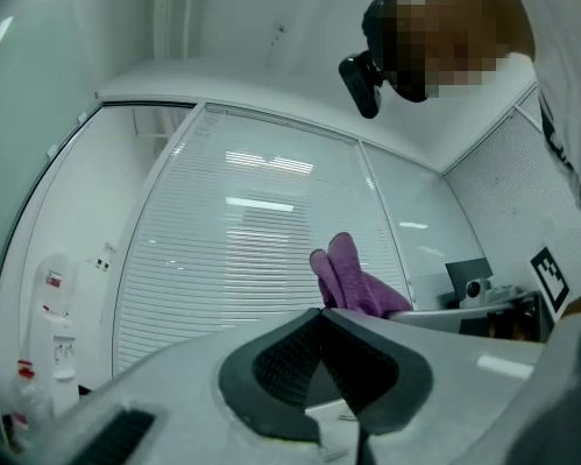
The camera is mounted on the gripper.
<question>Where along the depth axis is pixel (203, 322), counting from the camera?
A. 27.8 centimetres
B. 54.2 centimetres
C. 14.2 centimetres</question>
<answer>B</answer>
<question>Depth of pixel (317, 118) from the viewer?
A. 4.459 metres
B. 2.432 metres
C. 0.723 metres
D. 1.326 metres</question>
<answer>D</answer>
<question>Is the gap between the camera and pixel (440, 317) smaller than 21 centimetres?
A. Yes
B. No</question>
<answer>A</answer>
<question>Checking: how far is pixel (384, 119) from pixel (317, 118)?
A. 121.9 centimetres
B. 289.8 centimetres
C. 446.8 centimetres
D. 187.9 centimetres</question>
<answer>A</answer>
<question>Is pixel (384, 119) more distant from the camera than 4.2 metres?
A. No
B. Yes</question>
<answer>A</answer>
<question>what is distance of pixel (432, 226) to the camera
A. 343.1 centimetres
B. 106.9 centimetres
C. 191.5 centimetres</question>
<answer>B</answer>
